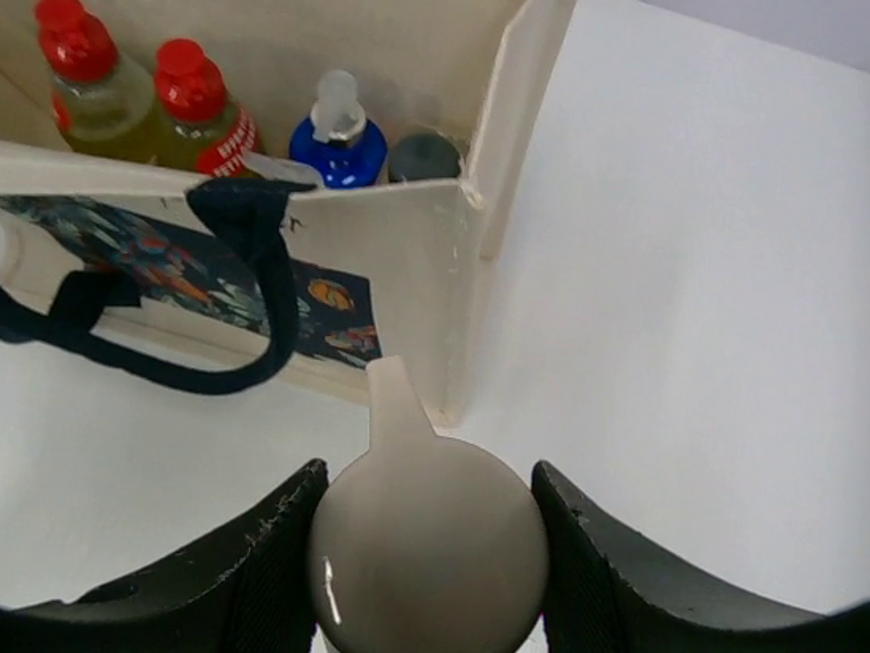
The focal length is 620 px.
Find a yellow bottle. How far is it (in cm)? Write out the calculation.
Position in the image: (102, 91)
Opposite edges: (52, 90), (144, 71)
Apparent span = √((144 − 52)² + (90 − 71)²) = 94 px
True span ≈ 4.2 cm
Distance = focal length × true span ÷ apparent span = 620 × 4.2 ÷ 94 = 27.7 cm
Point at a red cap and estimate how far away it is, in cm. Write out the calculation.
Position in the image: (189, 80)
Opposite edges: (158, 96), (216, 67)
Apparent span = √((216 − 158)² + (96 − 67)²) = 65 px
True span ≈ 2.9 cm
Distance = focal length × true span ÷ apparent span = 620 × 2.9 ÷ 65 = 27.7 cm
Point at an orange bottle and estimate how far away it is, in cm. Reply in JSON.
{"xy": [208, 133], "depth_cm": 29.2}
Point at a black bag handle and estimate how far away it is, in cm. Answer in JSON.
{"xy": [243, 213], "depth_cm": 20.7}
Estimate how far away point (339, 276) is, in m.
0.302
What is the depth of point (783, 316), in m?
0.510
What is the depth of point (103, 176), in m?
0.214
